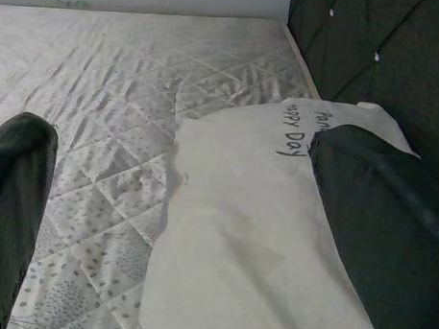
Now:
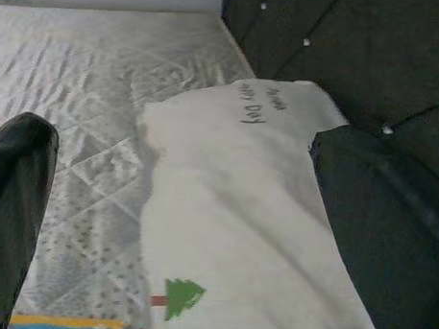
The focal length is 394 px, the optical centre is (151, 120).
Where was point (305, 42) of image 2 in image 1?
[376, 57]
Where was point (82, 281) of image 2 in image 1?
[82, 315]
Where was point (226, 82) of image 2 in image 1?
[281, 97]
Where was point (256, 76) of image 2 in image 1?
[318, 92]
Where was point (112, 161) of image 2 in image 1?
[141, 180]
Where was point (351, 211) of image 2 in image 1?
on the gripper
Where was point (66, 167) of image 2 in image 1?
[91, 182]
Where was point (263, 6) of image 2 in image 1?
[331, 13]
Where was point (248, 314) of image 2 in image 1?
out of view
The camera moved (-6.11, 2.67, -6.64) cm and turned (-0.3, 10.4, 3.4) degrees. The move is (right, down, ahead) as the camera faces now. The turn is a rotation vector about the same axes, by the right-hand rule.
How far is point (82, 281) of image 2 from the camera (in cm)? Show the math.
Same point in image 1: (82, 315)
Lens distortion: small
With the camera's turn undone = (82, 315) rotated by (0.3, -10.4, -3.4) degrees = (18, 328)
Disparity in x = 18 − 82 = -64 px
Pixels from centre = 18 − 151 = -133 px
Depth = (focal length × move right − pixels from centre × move ahead) / disparity = (394 × (-6.11) − (-133) × (-6.64)) / (-64) = (-2407.34 − 883.12) / (-64) = -3290.46 / (-64) = 51.4 cm
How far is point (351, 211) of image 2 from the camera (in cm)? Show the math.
Same point in image 1: it moves with the camera, so can't triangulate
Depth by eye ≈ 8.6 cm
